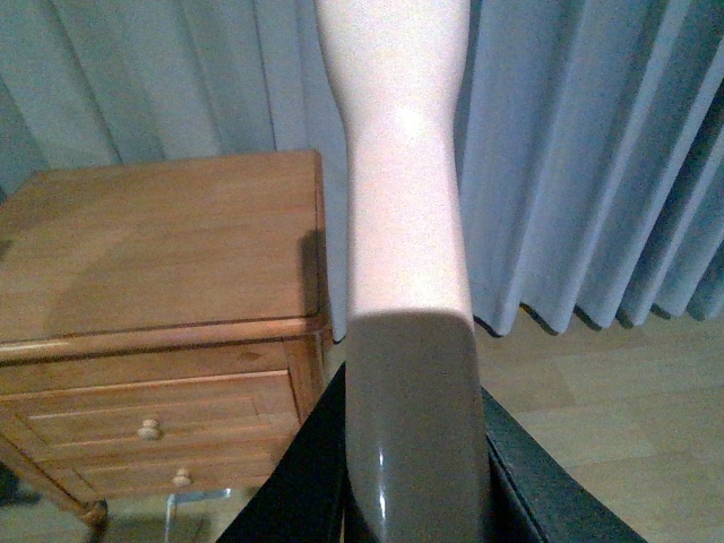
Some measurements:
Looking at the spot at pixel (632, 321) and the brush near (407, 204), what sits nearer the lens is the brush near (407, 204).
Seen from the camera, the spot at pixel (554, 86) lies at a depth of 71.7 centimeters.
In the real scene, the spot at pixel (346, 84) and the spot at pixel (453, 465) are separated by 8.0 centimeters, point to point.
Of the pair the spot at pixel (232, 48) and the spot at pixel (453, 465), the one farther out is the spot at pixel (232, 48).
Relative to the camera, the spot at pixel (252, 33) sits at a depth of 67.4 centimeters.
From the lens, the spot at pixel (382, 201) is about 8.6 centimeters away.
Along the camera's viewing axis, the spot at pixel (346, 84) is 10.0 centimeters out.
